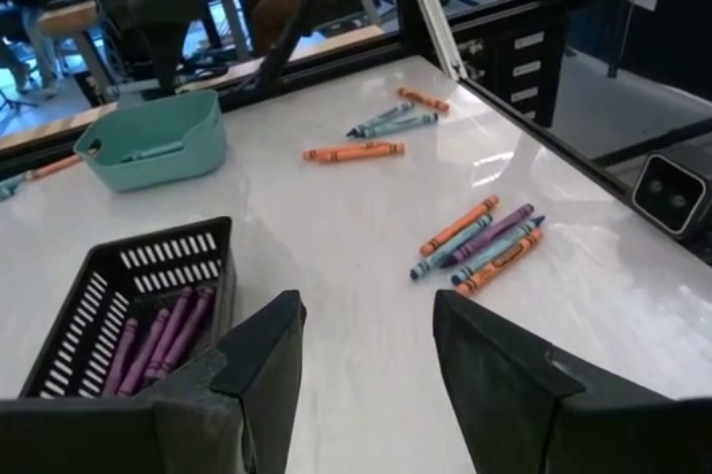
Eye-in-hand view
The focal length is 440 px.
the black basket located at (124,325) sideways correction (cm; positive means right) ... -17
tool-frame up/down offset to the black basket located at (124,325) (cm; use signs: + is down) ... 12
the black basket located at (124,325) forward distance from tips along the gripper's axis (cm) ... 19
